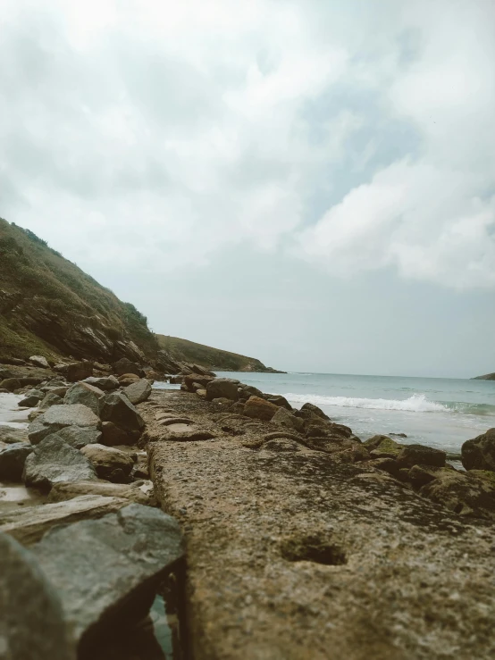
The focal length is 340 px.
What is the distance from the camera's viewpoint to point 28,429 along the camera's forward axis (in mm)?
3695

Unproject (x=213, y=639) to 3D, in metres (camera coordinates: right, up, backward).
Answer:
(-0.09, -0.85, -0.94)

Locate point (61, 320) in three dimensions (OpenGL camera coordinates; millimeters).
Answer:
(-10689, 564, -19578)

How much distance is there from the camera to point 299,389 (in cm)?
2944

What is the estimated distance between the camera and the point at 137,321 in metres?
37.1

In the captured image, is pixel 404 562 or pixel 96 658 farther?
pixel 404 562

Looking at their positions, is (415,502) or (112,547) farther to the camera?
(415,502)

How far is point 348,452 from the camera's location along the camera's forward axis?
441 centimetres

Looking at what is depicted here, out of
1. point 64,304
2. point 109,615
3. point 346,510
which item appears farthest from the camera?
point 64,304

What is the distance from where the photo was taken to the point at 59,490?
2055 millimetres

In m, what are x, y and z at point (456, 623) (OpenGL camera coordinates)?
(0.61, -0.86, -1.00)

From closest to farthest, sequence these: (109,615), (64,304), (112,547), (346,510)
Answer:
(109,615) → (112,547) → (346,510) → (64,304)

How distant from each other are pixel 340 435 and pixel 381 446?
79 centimetres

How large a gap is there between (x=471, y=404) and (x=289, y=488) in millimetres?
22961

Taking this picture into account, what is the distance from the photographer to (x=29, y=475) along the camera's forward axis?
2.38m

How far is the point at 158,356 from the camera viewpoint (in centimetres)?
3472

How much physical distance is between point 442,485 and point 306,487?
5.19 feet

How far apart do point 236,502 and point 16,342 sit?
15229mm

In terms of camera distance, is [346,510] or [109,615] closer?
[109,615]

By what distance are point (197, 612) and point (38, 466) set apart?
191cm

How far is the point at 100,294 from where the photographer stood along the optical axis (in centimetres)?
3316

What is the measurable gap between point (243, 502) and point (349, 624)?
879 mm

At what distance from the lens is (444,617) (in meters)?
1.02
